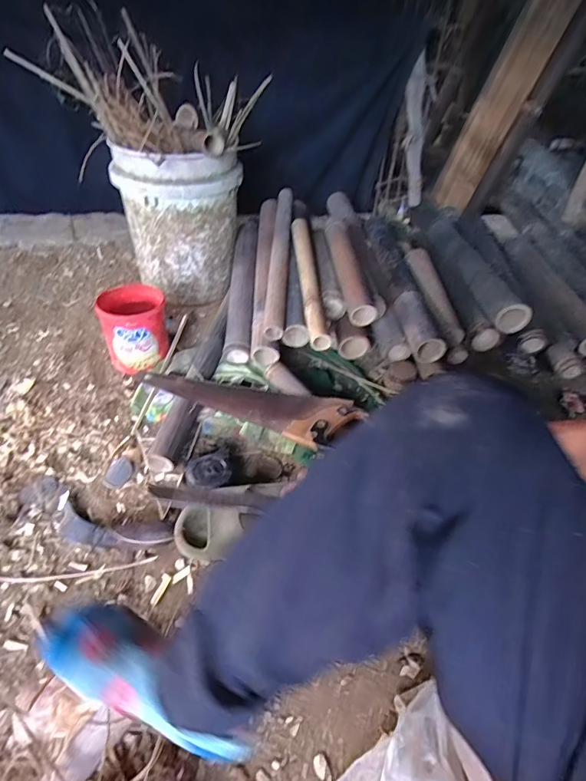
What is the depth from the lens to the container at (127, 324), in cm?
99.3
